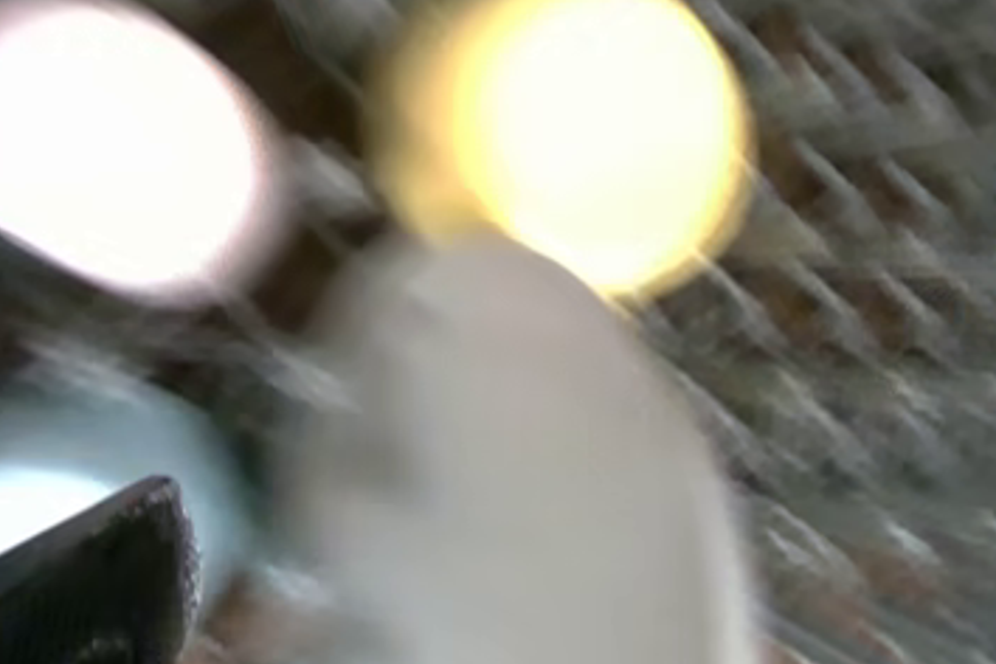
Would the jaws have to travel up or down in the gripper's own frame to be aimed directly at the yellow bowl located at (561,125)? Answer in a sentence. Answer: It's down in the gripper's frame.
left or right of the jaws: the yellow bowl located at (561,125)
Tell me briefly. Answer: Should be left.
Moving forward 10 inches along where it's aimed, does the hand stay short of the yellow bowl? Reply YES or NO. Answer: NO
